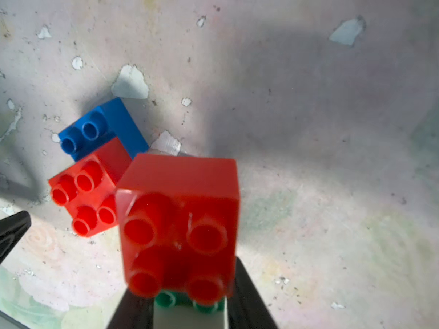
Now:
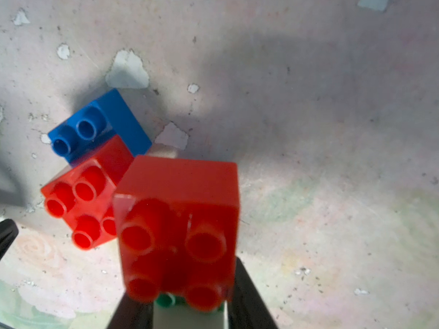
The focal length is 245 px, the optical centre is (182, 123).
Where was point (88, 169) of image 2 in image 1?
[88, 163]
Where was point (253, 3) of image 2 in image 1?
[239, 32]
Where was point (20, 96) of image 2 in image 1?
[37, 98]
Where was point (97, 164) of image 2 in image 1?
[97, 160]
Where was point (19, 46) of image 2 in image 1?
[40, 56]
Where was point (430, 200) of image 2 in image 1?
[399, 219]
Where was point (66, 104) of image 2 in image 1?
[76, 108]
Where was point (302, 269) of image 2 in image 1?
[281, 278]
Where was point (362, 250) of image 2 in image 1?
[337, 263]
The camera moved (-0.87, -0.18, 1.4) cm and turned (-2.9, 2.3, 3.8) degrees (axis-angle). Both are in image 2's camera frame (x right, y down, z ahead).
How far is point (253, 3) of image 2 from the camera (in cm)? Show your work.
Match in image 1: (239, 32)
Lens distortion: small, but non-square pixels can throw off triangulation
Depth by eye ≈ 9.4 cm
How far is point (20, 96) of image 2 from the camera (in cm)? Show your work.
Match in image 1: (37, 98)
Lens distortion: small
With the camera's turn undone = (37, 98) rotated by (2.9, -2.3, -3.8) degrees = (21, 95)
Parallax in x = 21 − 20 = 1 px, too small to triangulate
Depth by eye ≈ 13.1 cm
